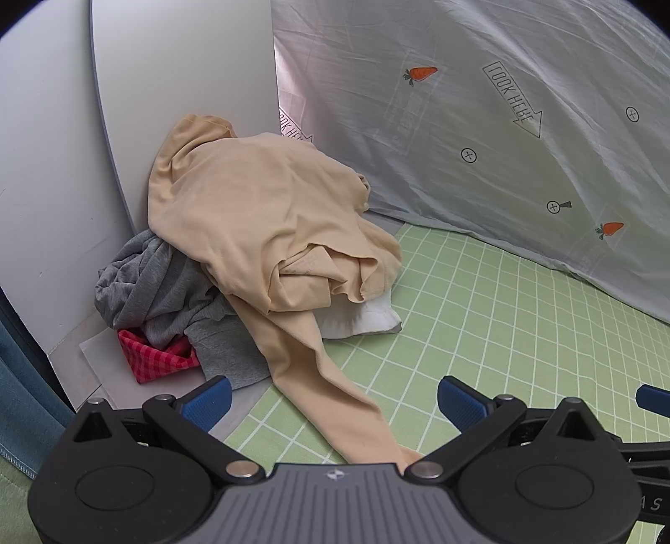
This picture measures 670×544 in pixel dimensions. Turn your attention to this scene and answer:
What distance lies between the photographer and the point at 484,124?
439 millimetres

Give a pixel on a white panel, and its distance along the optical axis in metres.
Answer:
(176, 84), 0.373 metres

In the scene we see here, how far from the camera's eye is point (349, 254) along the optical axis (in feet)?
1.18

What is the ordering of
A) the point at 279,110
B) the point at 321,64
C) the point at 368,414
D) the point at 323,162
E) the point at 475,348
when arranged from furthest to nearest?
the point at 279,110, the point at 321,64, the point at 323,162, the point at 475,348, the point at 368,414

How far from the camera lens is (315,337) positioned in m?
0.32

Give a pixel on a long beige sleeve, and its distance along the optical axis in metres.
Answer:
(330, 397), 0.321 metres

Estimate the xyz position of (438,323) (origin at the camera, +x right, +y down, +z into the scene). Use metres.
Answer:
(0.140, 0.026, 0.405)

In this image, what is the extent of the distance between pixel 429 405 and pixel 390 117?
53.2cm

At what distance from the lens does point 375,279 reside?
37.7cm

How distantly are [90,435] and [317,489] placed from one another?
7.0cm

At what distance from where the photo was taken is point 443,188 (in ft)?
1.83

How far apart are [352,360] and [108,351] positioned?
33.9 centimetres

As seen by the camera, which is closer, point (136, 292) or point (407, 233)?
point (136, 292)

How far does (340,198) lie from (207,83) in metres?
0.34

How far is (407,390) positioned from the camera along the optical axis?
0.33 m

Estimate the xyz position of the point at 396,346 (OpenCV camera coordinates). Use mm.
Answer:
(77, 51, 377)

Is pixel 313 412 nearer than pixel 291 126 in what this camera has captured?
Yes

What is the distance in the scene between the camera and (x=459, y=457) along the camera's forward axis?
0.06m

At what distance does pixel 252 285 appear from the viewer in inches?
11.71
